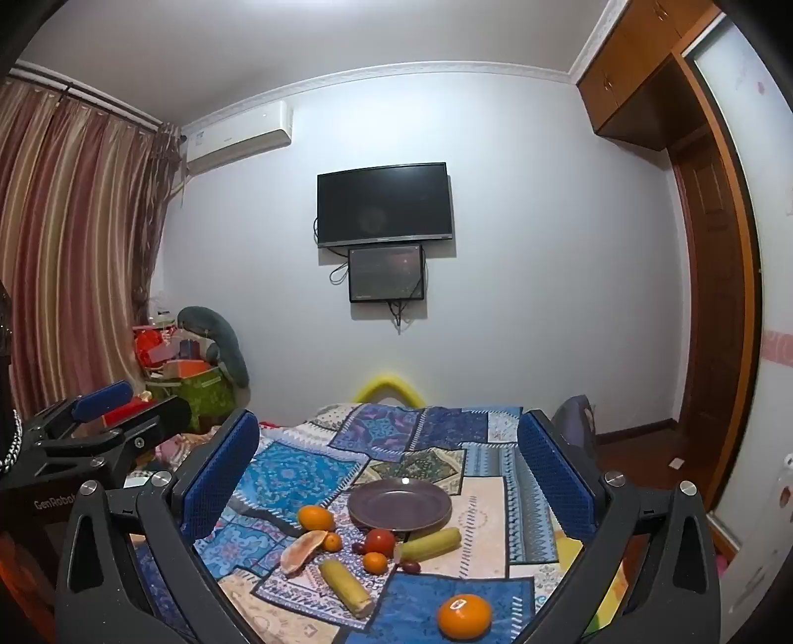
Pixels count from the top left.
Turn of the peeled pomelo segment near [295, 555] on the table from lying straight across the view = 68°
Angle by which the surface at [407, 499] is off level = 2°
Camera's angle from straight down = 85°
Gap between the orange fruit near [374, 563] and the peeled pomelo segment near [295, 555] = 0.08m
